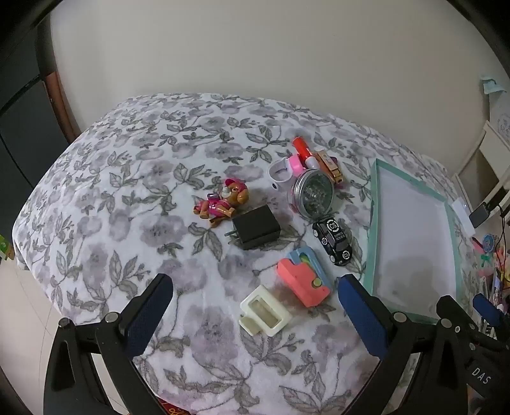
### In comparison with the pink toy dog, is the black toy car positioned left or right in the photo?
right

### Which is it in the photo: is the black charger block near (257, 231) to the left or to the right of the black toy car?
left

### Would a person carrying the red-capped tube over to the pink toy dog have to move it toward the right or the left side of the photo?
left

